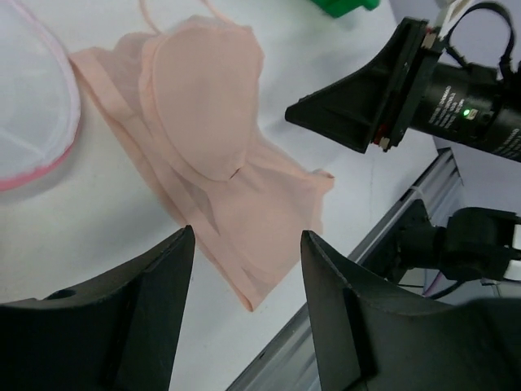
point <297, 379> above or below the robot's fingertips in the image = below
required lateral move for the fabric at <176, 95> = left
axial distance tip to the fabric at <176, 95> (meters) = 0.148
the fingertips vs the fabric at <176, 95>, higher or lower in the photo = lower
